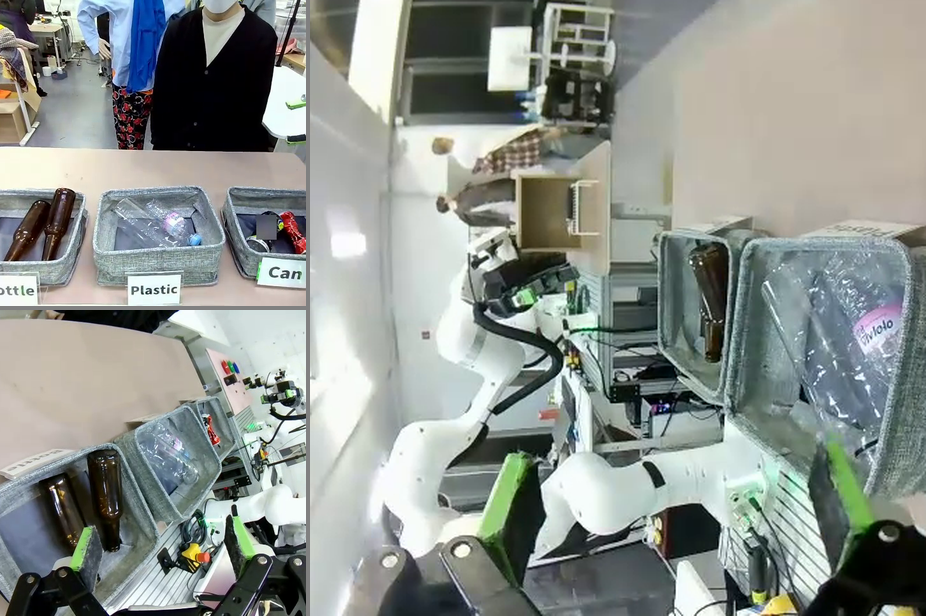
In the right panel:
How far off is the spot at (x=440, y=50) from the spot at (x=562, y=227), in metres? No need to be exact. ~4.0 meters
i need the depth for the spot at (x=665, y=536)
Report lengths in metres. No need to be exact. ~2.2 meters
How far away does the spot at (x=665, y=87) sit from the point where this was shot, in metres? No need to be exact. ~3.2 meters
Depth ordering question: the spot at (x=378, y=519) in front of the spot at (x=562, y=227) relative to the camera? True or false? false
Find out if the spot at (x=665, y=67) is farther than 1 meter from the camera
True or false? true
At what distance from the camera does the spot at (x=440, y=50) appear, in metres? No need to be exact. ~5.0 meters
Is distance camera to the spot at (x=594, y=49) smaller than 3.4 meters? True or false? false
